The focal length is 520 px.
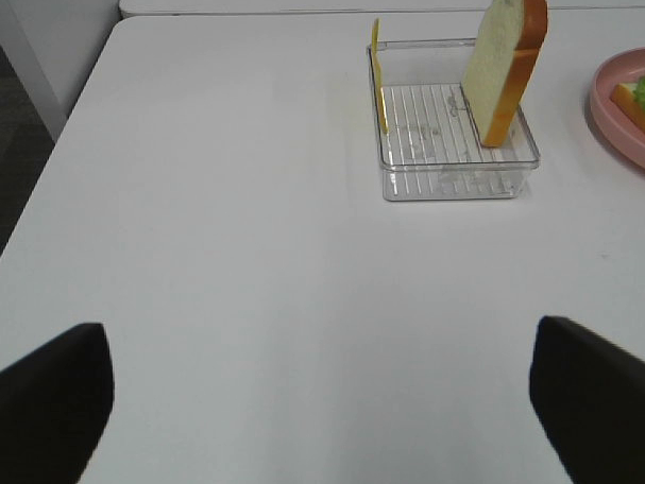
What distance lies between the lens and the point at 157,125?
0.543 meters

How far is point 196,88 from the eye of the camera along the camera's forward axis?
0.582m

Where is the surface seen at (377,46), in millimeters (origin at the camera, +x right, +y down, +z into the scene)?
(59, -208, 550)

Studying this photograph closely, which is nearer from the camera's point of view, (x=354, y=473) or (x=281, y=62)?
(x=354, y=473)

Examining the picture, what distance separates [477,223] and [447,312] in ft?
0.320

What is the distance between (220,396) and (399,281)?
16.1cm

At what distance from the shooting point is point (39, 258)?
441 millimetres

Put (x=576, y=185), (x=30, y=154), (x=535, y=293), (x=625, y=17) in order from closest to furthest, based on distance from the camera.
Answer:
(x=535, y=293)
(x=576, y=185)
(x=625, y=17)
(x=30, y=154)

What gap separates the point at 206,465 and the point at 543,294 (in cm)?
27.5

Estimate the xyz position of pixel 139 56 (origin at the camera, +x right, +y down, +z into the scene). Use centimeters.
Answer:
(-21.8, -22.2, 62.1)

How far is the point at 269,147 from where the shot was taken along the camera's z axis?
52.2 cm

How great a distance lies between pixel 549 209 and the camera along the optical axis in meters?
0.468

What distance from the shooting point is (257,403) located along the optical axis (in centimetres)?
36.3

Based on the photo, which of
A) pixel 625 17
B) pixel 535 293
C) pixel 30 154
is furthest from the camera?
pixel 30 154

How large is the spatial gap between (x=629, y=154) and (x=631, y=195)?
0.146 ft

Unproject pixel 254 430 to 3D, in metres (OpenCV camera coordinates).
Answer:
(-0.045, 0.124, 0.353)

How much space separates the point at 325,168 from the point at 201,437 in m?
0.264

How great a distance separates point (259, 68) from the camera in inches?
23.78

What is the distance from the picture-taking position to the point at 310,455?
34.2 centimetres

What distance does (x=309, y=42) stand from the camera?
25.02 inches

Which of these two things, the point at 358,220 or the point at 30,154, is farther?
the point at 30,154

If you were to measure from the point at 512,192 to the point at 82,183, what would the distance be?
0.398 metres

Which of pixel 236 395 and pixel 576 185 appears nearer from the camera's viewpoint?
pixel 236 395
